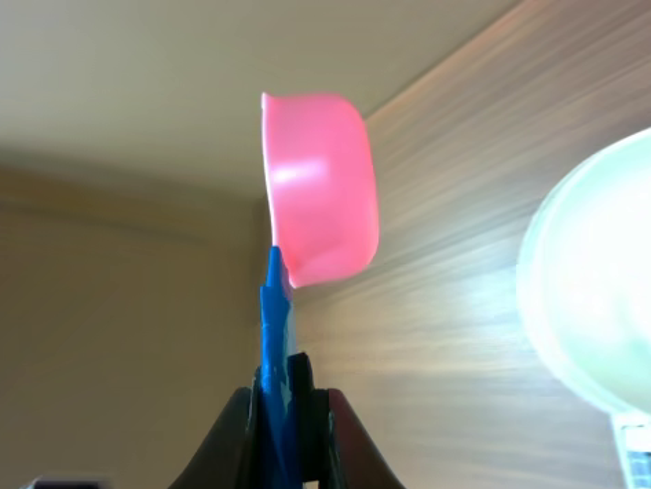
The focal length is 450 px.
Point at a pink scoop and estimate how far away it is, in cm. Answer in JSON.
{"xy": [315, 142], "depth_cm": 13.8}
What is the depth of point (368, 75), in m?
0.596
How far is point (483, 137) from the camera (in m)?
0.484
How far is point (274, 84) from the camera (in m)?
0.618
